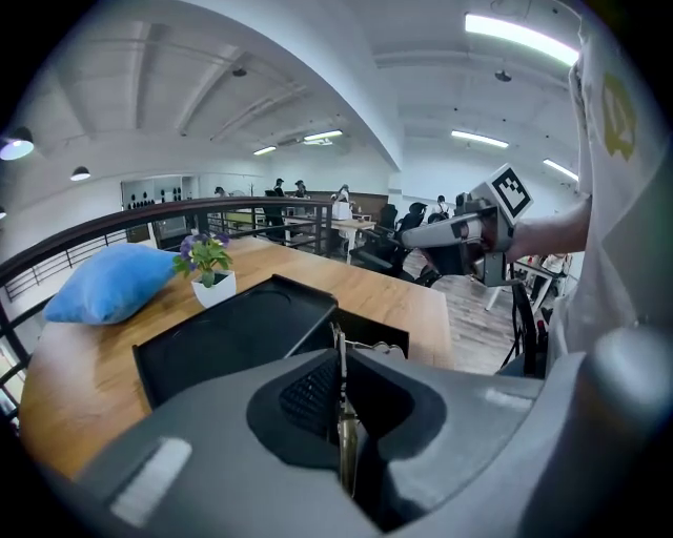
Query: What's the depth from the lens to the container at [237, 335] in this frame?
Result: I'd say 16.1 centimetres.
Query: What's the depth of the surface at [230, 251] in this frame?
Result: I'd say 61.0 centimetres.
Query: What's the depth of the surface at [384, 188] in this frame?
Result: I'd say 431.1 centimetres.
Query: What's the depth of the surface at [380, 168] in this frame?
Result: I'd say 411.3 centimetres.
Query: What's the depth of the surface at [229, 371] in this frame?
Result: I'd say 12.0 centimetres.
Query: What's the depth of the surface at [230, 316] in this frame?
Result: I'd say 18.6 centimetres.
